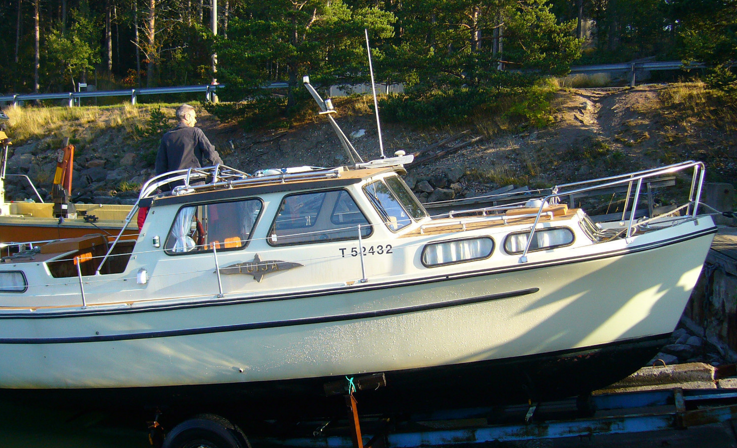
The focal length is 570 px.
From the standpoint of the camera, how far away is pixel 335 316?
4683 mm

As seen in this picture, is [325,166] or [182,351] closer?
[182,351]

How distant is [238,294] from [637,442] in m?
3.70

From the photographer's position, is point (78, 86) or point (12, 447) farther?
point (78, 86)

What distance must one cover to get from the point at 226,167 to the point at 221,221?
44.3 inches

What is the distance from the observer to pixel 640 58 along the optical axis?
21943 mm

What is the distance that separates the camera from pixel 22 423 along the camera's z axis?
20.5 feet

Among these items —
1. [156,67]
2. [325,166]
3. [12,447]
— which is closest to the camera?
[12,447]

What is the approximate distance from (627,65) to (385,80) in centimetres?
700

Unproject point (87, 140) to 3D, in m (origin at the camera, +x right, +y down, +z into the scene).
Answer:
(-9.77, -2.89, 19.75)

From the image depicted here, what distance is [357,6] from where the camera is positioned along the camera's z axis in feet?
84.8

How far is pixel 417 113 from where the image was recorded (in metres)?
16.4

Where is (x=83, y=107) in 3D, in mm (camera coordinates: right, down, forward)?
(-10971, -4493, 21828)

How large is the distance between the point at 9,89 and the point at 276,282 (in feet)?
113

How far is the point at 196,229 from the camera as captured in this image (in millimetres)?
5330

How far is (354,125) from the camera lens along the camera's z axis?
18094 mm

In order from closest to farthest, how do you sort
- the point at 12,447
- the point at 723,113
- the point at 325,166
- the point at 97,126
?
the point at 12,447, the point at 723,113, the point at 325,166, the point at 97,126

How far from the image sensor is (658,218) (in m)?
5.21

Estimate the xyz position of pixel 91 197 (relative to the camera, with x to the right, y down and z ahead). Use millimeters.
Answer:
(-7820, -738, 16018)

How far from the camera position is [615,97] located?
51.3 ft

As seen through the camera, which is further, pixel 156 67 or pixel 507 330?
pixel 156 67

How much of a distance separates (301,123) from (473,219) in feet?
45.0

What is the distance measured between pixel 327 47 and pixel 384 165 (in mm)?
13117
